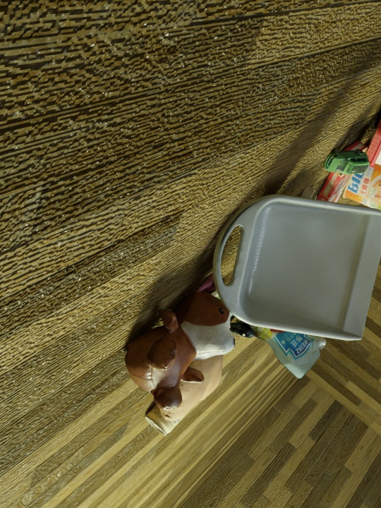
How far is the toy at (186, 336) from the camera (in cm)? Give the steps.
Endpoints: (138, 386), (222, 302)
True size ≈ 17.7 cm
Size in pixels = √((222 − 138)² + (386 − 302)²) = 119 px
Focal length ≈ 650 px
Distance from the camera = focal length × true size / size in pixels = 650 × 17.7 / 119 = 96.7 cm
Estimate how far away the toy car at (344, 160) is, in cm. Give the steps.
Endpoints: (324, 163), (368, 161)
True size ≈ 8.2 cm
Size in pixels = √((368 − 324)² + (163 − 161)²) = 44 px
Distance from the camera = focal length × true size / size in pixels = 650 × 8.2 / 44 = 121.1 cm
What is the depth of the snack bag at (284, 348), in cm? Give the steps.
Endpoints: (230, 323), (325, 345)
True size ≈ 21.1 cm
Size in pixels = √((325 − 230)² + (345 − 323)²) = 98 px
Distance from the camera = focal length × true size / size in pixels = 650 × 21.1 / 98 = 139.9 cm
